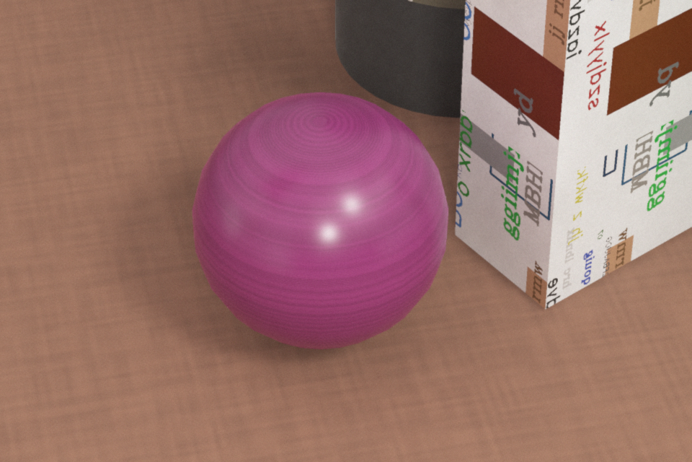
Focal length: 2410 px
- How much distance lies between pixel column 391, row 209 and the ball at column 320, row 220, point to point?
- 0.019 metres
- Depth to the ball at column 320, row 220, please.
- 0.595 metres
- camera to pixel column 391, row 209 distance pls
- 0.601 metres
